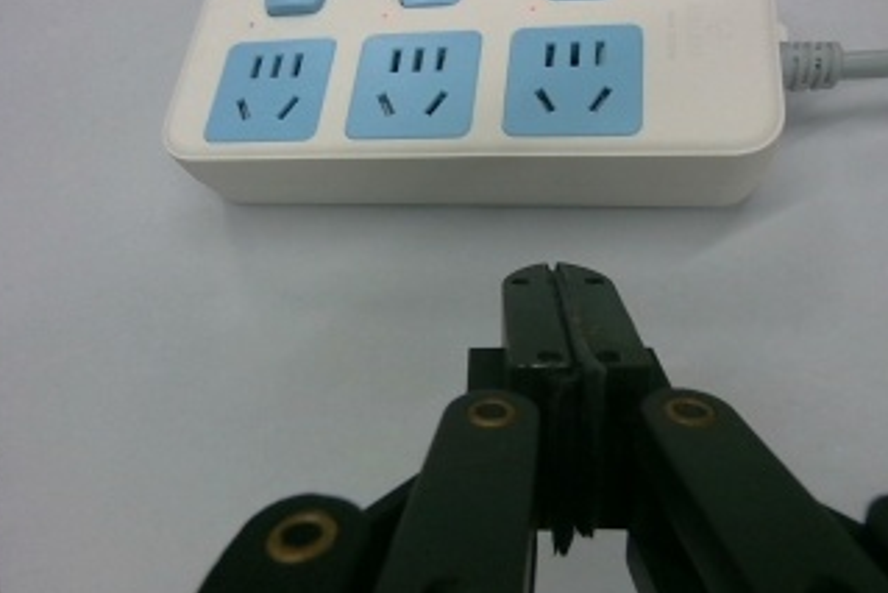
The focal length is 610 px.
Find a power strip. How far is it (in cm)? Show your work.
Pixel: (485, 70)
Endpoints: (182, 72), (778, 72)
Apparent span = 778 - 182 = 596 px
True span ≈ 16.4 cm
Distance from the camera = focal length · true span / apparent span = 610 · 16.4 / 596 = 16.8 cm
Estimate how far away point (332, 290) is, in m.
0.18
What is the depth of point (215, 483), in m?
0.16
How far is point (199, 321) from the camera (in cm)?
18.0
